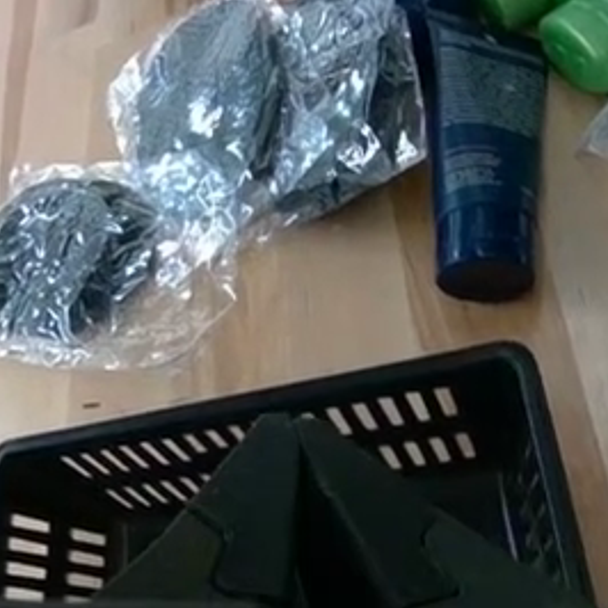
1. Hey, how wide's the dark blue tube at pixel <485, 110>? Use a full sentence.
Side to side, the width of the dark blue tube at pixel <485, 110> is about 0.033 m.
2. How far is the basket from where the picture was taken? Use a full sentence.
The basket is at a depth of 0.235 m.
